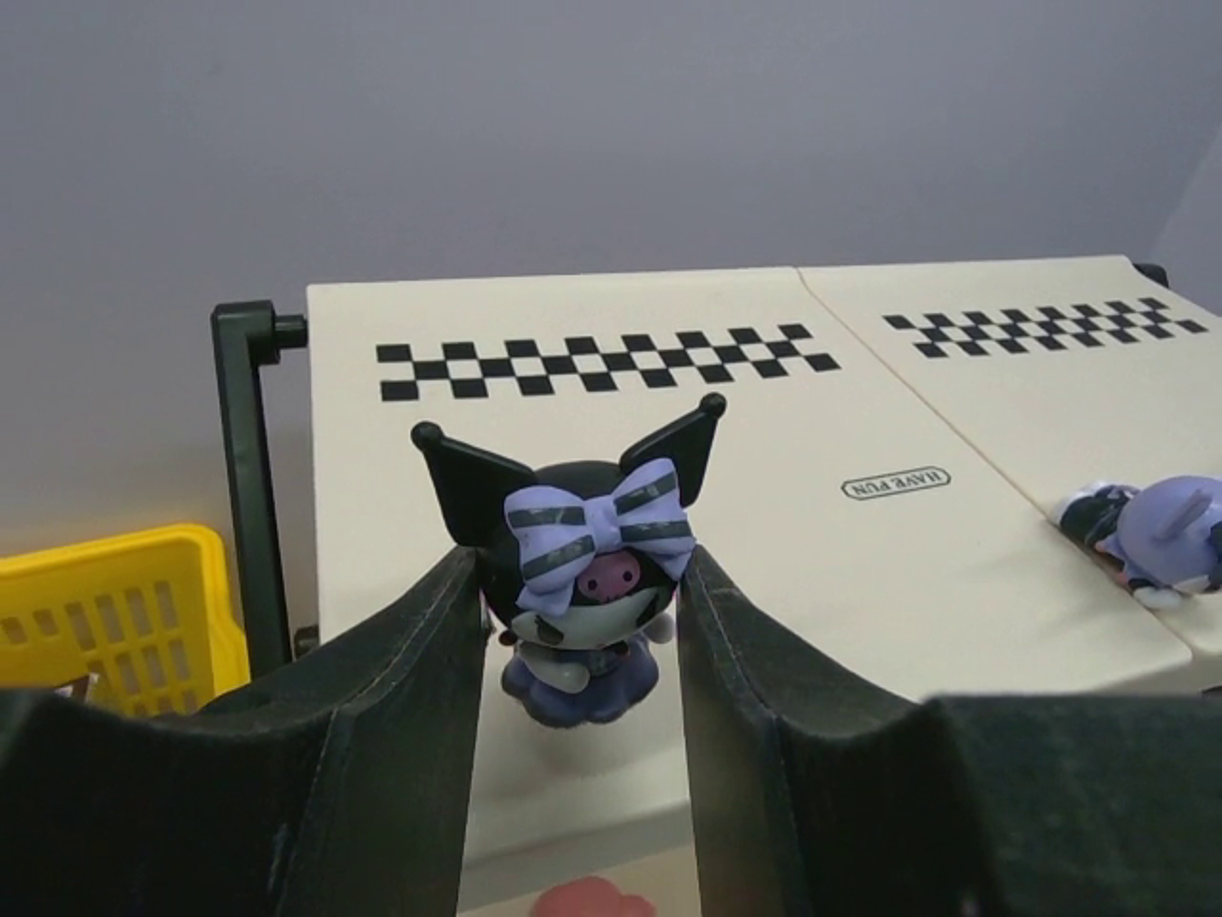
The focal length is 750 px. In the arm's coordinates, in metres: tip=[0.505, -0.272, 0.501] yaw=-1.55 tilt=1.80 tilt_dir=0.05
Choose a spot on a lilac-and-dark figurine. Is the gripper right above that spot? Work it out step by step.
Lilac-and-dark figurine: pixel (583, 545)
Spot straight below the gripper: (584, 562)
Gap right in the image ≈ -0.001 m
Gap up in the image ≈ -0.020 m (measured in the arm's xy plane; from this camera angle, the point appears above the landing spot)
Image right, in the arm's axes = (cos(yaw), sin(yaw)) = (cos(-1.55), sin(-1.55)) = (0.021, -1.000)
Image up, in the arm's axes = (-sin(yaw), cos(yaw)) = (1.000, 0.021)
Move = gap right * image right + gap up * image up = -0.001 * (0.021, -1.000) + (-0.020) * (1.000, 0.021) = (-0.020, 0.001) m
Target = tip + move = (0.505, -0.272) + (-0.020, 0.001) = (0.485, -0.271) m
Length of the move = sqrt((-0.020)^2 + 0.001^2) = 0.02002 m
Lined up (within 0.02 m)? 0.02002 >= 0.02, so no
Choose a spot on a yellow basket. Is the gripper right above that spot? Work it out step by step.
Yellow basket: pixel (128, 610)
Spot straight below the gripper: (584, 562)
Gap right in the image ≈ -0.265 m
Gap up in the image ≈ 0.208 m (measured in the arm's xy plane; from this camera angle, the point appears below the landing spot)
Image right, in the arm's axes = (cos(yaw), sin(yaw)) = (cos(-1.55), sin(-1.55)) = (0.021, -1.000)
Image up, in the arm's axes = (-sin(yaw), cos(yaw)) = (1.000, 0.021)
Move = gap right * image right + gap up * image up = -0.265 * (0.021, -1.000) + 0.208 * (1.000, 0.021) = (0.202, 0.269) m
Target = tip + move = (0.505, -0.272) + (0.202, 0.269) = (0.707, -0.003) m
Length of the move = sqrt(0.202^2 + 0.269^2) = 0.336 m
Lined up (within 0.02 m)? 0.336 >= 0.02, so no
